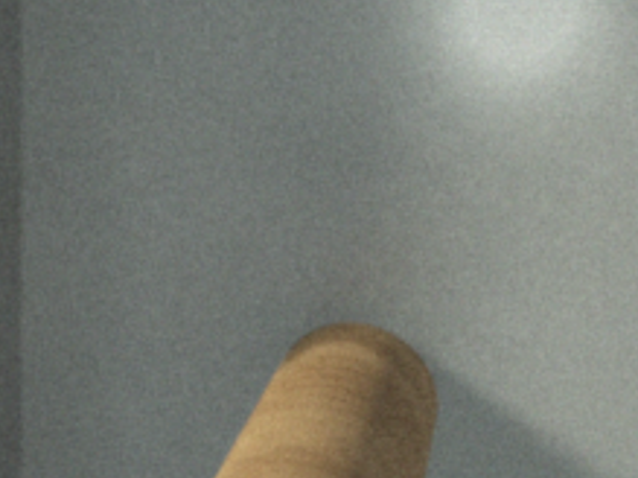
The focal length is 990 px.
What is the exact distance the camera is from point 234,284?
0.597ft

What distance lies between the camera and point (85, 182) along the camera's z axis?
182 mm

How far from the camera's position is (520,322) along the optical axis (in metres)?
0.174

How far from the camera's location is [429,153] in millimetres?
168

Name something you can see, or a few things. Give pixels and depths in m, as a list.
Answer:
- bin (482,132): 0.166 m

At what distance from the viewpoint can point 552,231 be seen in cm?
16.8
